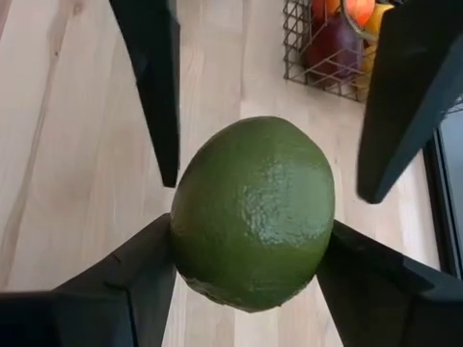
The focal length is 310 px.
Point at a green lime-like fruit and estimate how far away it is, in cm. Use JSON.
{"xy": [253, 208], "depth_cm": 7.6}
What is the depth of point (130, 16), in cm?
8.1
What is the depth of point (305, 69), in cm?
40.3
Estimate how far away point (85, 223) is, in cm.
26.1
